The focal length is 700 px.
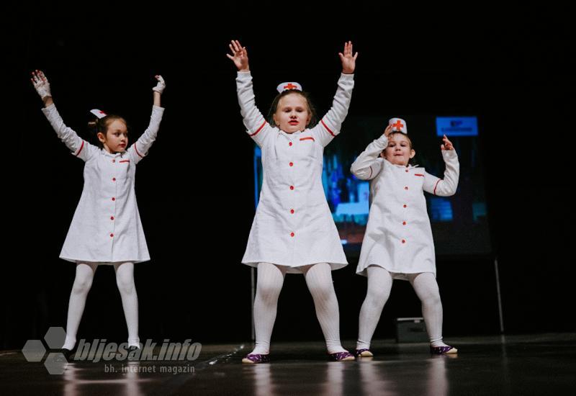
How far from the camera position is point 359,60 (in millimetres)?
5664

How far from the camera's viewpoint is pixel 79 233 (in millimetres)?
3387

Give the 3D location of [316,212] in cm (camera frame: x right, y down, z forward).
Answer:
(11, 5, 268)

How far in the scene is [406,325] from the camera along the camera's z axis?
4.66 m

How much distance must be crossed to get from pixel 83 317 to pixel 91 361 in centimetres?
288

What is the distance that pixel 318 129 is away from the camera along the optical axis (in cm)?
283

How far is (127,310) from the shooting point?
334 centimetres

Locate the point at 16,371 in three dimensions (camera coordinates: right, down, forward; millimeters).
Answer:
(-894, 571, 2312)

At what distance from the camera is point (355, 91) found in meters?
5.95

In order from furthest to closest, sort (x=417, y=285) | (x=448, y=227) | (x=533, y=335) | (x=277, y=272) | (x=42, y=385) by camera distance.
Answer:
(x=448, y=227)
(x=533, y=335)
(x=417, y=285)
(x=277, y=272)
(x=42, y=385)

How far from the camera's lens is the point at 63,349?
3230mm

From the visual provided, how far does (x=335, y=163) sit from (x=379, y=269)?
8.71 ft

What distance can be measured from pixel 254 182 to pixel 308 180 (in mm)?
3043

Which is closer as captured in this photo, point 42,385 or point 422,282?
point 42,385

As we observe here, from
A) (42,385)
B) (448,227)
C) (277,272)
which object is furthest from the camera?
(448,227)

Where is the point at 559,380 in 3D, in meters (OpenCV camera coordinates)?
(0.62, 0.42, 1.61)

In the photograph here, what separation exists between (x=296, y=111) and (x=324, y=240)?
56 centimetres

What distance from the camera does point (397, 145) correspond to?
331 cm

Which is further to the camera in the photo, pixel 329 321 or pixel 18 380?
pixel 329 321

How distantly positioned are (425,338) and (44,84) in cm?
282

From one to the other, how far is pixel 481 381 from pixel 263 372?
664 millimetres

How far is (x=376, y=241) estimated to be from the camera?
310 centimetres
